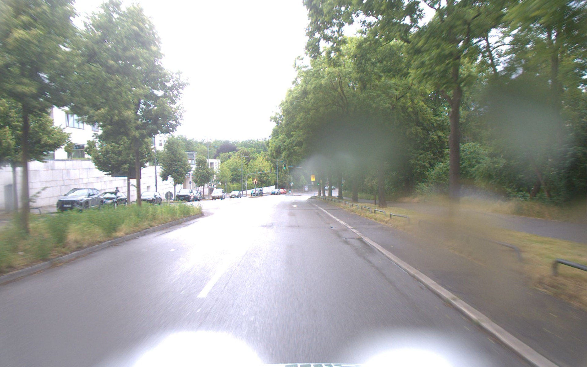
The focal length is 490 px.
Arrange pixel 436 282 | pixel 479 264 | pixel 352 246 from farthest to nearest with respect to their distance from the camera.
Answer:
1. pixel 352 246
2. pixel 479 264
3. pixel 436 282

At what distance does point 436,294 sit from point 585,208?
13239 mm

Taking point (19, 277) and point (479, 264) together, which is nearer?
point (19, 277)

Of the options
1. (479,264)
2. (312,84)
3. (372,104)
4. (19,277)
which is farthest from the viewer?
(312,84)

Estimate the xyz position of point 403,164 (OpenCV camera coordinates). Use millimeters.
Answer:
(8640, -1222, 40524)

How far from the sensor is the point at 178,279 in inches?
316

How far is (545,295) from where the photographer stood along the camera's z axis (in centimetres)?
662

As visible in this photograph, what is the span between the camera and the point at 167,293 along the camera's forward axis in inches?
274

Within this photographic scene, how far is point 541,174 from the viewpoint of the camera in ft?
72.5

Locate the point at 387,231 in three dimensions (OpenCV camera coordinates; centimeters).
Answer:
(285, 156, 1582)

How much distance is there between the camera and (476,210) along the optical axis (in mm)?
23924

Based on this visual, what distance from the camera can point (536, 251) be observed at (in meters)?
9.28

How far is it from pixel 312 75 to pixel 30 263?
62.9ft

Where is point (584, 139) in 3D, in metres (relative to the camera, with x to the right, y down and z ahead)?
(10.35, -1.43, 17.87)

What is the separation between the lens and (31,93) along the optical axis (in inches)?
404

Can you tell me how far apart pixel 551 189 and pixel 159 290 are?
1831 centimetres

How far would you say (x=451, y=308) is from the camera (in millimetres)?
6238

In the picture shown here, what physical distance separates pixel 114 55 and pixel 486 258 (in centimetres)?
904

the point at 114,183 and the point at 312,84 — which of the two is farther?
the point at 114,183

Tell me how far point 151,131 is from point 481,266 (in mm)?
13090

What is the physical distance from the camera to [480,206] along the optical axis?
2401 cm

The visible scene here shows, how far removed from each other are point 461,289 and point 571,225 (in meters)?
9.86

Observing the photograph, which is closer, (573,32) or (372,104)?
(573,32)
